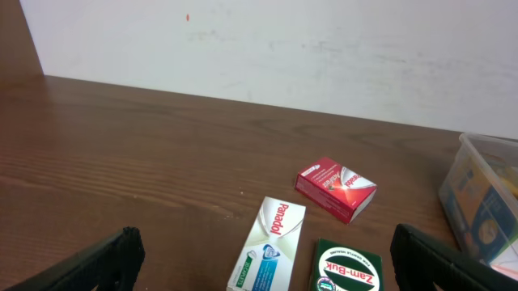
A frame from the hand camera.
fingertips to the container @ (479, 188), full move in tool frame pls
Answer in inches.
10.1 in to the right, 4.2 in down and 7.2 in forward
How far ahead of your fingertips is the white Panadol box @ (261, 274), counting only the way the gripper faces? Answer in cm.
8.7 cm
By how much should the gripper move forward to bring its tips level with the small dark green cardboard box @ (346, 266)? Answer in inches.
4.1 in
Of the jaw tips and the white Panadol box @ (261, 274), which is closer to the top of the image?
The jaw tips
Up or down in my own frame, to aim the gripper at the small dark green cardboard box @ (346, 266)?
Down
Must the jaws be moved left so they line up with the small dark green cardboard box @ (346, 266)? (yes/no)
No
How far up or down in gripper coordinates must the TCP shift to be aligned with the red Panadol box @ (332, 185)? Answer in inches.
4.9 in down
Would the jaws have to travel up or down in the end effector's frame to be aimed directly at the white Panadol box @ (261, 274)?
Down
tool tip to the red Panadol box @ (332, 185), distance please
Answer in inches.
10.5 in
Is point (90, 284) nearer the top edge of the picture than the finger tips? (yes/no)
No
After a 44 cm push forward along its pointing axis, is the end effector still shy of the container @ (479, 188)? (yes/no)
No
